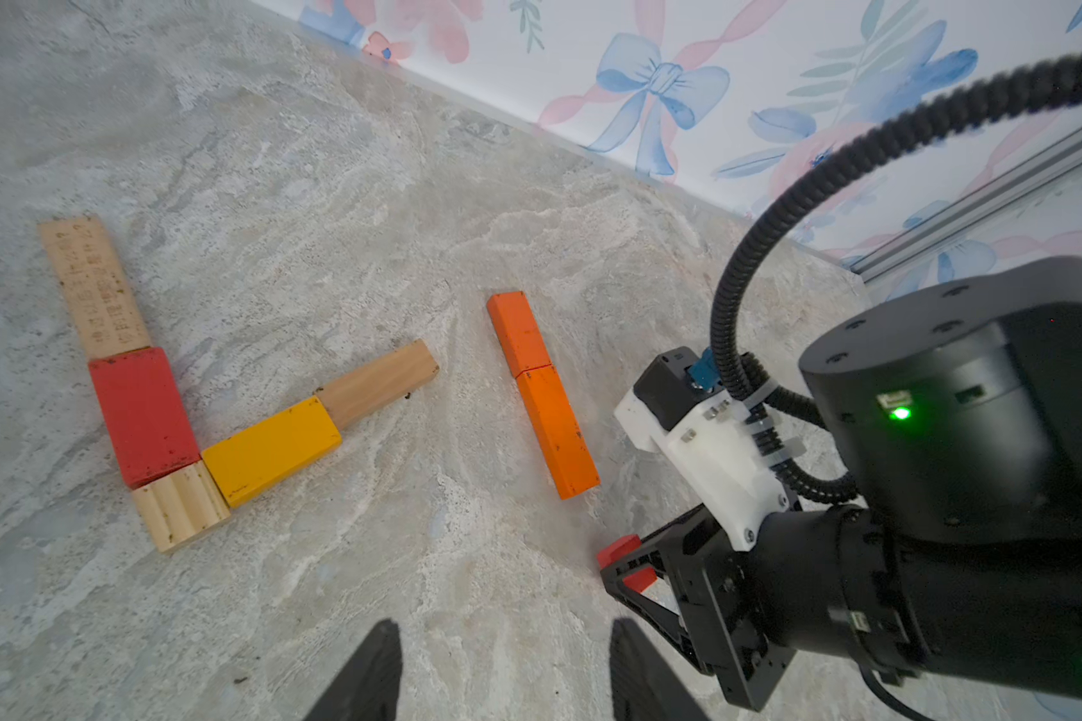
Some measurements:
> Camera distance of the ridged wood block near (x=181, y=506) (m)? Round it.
0.20 meters
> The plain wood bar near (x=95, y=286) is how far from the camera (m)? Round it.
0.21 meters
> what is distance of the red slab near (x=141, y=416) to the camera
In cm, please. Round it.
20 centimeters
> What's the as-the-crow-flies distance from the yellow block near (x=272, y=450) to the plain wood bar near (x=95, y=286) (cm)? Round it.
12 centimeters
